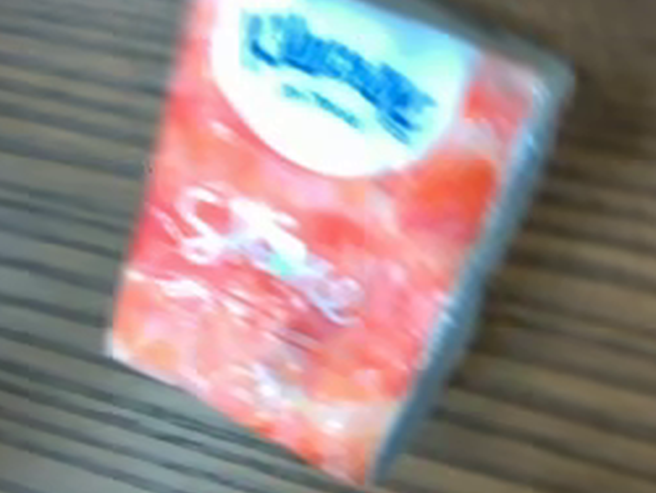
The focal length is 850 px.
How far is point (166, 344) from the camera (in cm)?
14.3
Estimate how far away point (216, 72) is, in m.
0.12
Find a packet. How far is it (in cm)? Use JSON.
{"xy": [360, 114], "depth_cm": 11.9}
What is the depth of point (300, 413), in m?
0.14
